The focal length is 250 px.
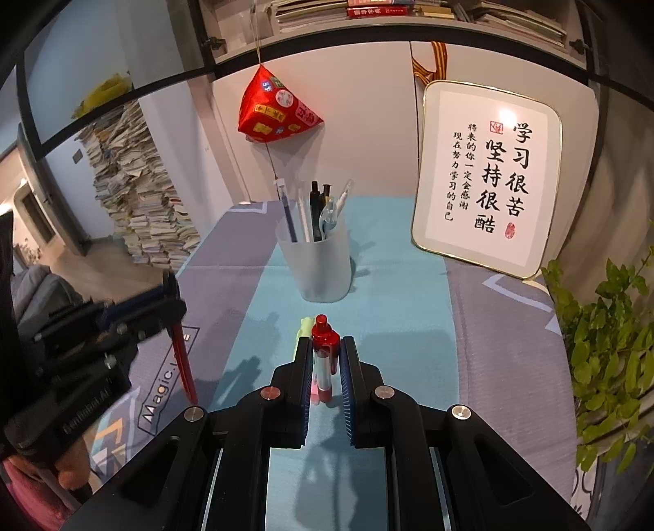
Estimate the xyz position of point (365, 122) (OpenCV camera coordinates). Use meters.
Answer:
(0.096, -0.374, 0.513)

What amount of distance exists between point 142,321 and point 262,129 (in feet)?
1.559

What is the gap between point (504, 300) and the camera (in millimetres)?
252

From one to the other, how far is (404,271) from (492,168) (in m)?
0.181

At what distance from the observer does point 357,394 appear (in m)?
0.078

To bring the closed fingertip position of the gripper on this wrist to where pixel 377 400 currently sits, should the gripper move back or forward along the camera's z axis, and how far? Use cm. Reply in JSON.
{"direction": "back", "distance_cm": 5.6}

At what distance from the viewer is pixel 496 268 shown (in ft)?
0.917

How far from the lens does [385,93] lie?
444 millimetres

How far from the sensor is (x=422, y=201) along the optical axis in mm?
309

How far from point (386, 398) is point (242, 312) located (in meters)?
0.272

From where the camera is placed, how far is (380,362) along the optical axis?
0.783 feet

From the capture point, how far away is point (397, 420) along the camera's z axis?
64mm

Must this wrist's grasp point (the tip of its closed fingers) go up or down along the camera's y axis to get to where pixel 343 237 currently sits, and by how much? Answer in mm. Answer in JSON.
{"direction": "up", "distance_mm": 80}

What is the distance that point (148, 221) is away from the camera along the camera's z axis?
1051mm

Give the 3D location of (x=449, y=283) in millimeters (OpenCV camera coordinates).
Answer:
(155, 6, 286)

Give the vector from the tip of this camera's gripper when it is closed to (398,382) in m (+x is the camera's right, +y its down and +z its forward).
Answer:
(0.070, 0.063, 0.092)

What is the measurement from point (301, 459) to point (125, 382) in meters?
0.169

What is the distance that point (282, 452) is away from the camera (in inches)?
7.44

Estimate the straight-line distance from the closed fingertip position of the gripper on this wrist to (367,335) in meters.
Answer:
0.142

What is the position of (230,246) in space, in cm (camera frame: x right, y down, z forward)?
(-16.6, -5.7, 41.9)

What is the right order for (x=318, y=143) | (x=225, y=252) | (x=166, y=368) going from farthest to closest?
(x=318, y=143)
(x=225, y=252)
(x=166, y=368)

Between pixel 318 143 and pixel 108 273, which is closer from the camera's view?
pixel 318 143

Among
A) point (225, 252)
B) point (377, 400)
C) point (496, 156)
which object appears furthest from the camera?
point (225, 252)

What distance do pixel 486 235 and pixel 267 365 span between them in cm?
31.1

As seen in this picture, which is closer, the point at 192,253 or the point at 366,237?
the point at 366,237

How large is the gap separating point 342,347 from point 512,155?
0.306 metres

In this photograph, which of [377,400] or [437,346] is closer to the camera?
[377,400]
